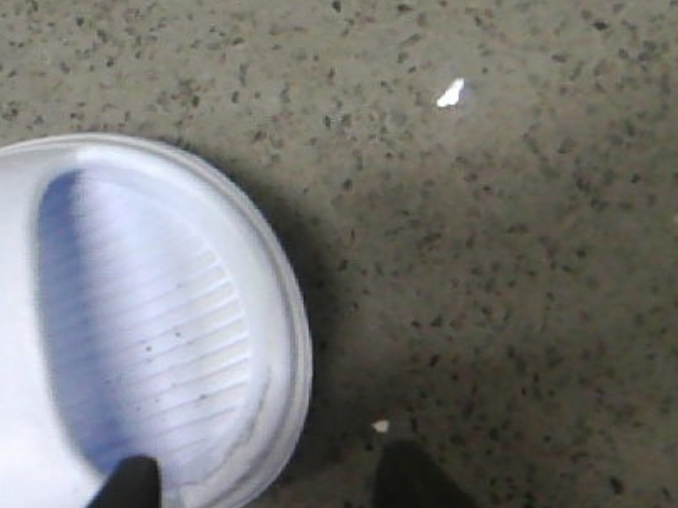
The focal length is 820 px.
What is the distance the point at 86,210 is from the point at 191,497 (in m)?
0.07

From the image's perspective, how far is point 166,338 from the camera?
0.591ft

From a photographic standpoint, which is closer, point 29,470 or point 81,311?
point 29,470

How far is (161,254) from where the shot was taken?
183 millimetres

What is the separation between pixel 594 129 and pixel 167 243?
98 mm

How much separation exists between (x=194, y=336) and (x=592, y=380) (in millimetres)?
84

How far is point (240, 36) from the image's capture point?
21.2 cm

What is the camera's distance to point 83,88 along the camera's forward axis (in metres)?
0.22

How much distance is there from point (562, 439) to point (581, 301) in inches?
1.16

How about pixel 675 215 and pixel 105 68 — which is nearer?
pixel 675 215

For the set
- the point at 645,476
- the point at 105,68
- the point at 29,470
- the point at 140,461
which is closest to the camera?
the point at 140,461

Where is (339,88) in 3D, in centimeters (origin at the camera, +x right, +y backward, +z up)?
(0.0, -20.3, 4.0)

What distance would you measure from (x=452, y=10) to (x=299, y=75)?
3.9cm

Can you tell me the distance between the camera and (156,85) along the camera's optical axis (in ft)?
0.70

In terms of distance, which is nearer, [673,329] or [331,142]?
[673,329]

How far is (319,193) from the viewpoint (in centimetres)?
19.8

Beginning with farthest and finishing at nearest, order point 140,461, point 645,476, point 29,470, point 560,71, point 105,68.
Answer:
1. point 105,68
2. point 560,71
3. point 645,476
4. point 29,470
5. point 140,461

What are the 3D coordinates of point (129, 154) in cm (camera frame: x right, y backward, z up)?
(-4.7, -18.2, 2.2)

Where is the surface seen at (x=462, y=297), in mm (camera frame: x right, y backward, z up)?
(27, -186, -10)

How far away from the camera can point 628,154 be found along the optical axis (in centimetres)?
18.7

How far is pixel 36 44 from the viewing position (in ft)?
0.73

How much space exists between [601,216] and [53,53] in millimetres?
146

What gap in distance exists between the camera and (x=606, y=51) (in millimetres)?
194
